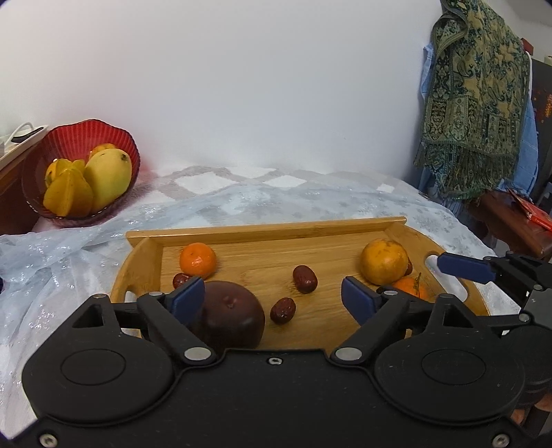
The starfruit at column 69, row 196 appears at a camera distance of 261 millimeters.
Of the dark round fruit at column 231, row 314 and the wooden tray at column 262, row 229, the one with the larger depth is the wooden tray.
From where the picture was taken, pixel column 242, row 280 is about 251 millimeters away.
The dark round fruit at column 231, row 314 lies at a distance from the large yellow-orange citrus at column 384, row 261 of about 158 millimeters.
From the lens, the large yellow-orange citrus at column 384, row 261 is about 239 millimeters away.
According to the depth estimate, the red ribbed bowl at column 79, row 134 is 358 millimeters from the camera.
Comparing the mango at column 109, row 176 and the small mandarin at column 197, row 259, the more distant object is the mango.
